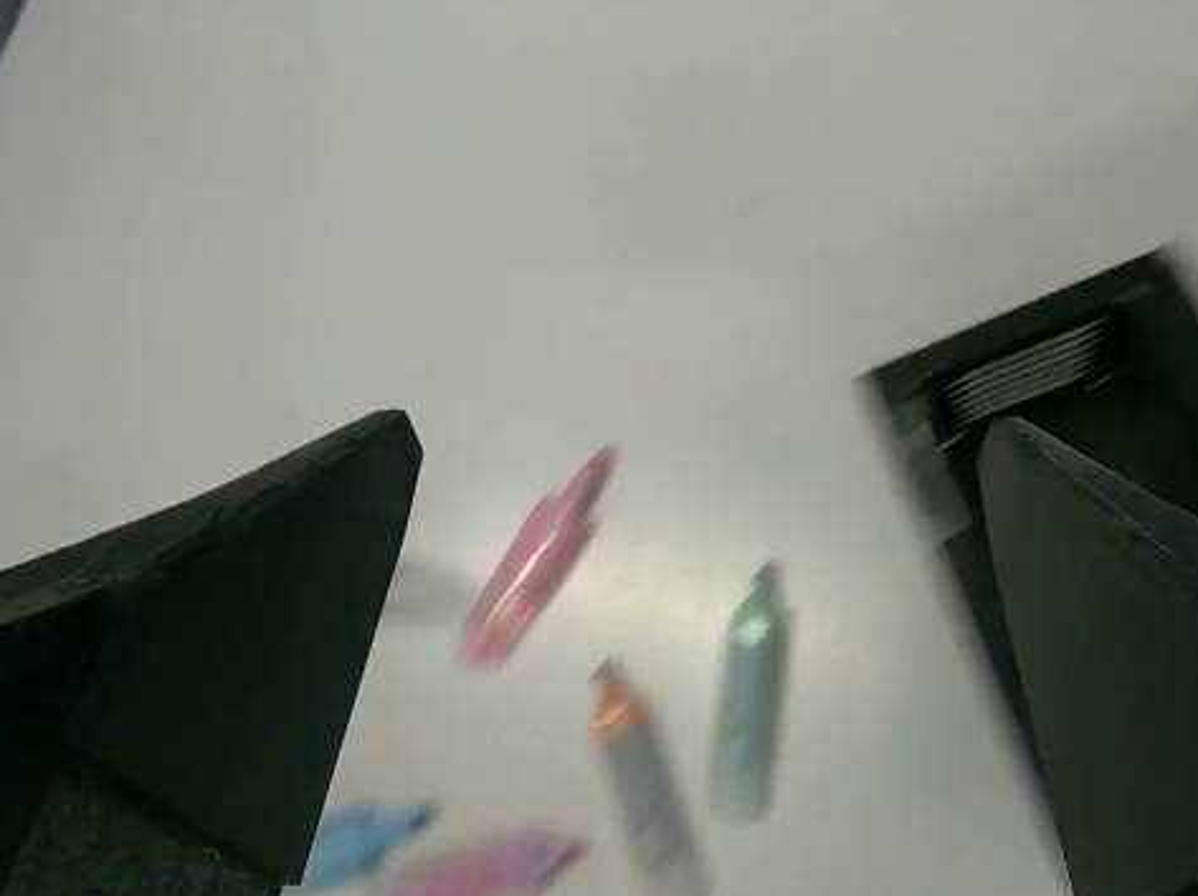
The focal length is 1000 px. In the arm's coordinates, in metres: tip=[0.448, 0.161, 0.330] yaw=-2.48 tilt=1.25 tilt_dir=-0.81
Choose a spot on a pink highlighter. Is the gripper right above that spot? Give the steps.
Pink highlighter: pixel (553, 532)
Where the gripper would land: (915, 606)
Offset right in the image ≈ -0.168 m
Offset up in the image ≈ 0.036 m
Image right, in the arm's axes = (cos(yaw), sin(yaw)) = (cos(-2.48), sin(-2.48)) = (-0.789, -0.614)
Image up, in the arm's axes = (-sin(yaw), cos(yaw)) = (0.614, -0.789)
Move = offset right * image right + offset up * image up = -0.168 * (-0.789, -0.614) + 0.036 * (0.614, -0.789) = (0.155, 0.075) m
New position = tip + move = (0.448, 0.161) + (0.155, 0.075) = (0.603, 0.236) m
Distance to move = sqrt(0.155^2 + 0.075^2) = 0.172 m
Lined up (within 0.02 m)? 0.172 >= 0.02, so no
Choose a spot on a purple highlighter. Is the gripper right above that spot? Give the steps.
Purple highlighter: pixel (515, 864)
Where the gripper would land: (915, 606)
Offset right in the image ≈ -0.180 m
Offset up in the image ≈ -0.107 m
Image right, in the arm's axes = (cos(yaw), sin(yaw)) = (cos(-2.48), sin(-2.48)) = (-0.789, -0.614)
Image up, in the arm's axes = (-sin(yaw), cos(yaw)) = (0.614, -0.789)
Move = offset right * image right + offset up * image up = -0.180 * (-0.789, -0.614) + (-0.107) * (0.614, -0.789) = (0.076, 0.195) m
New position = tip + move = (0.448, 0.161) + (0.076, 0.195) = (0.524, 0.356) m
Distance to move = sqrt(0.076^2 + 0.195^2) = 0.209 m
Lined up (within 0.02 m)? 0.209 >= 0.02, so no
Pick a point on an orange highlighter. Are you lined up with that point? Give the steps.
Orange highlighter: pixel (634, 755)
Where the gripper would land: (915, 606)
Offset right in the image ≈ -0.126 m
Offset up in the image ≈ -0.062 m
Image right, in the arm's axes = (cos(yaw), sin(yaw)) = (cos(-2.48), sin(-2.48)) = (-0.789, -0.614)
Image up, in the arm's axes = (-sin(yaw), cos(yaw)) = (0.614, -0.789)
Move = offset right * image right + offset up * image up = -0.126 * (-0.789, -0.614) + (-0.062) * (0.614, -0.789) = (0.061, 0.126) m
New position = tip + move = (0.448, 0.161) + (0.061, 0.126) = (0.509, 0.287) m
Distance to move = sqrt(0.061^2 + 0.126^2) = 0.140 m
Lined up (within 0.02 m)? 0.140 >= 0.02, so no
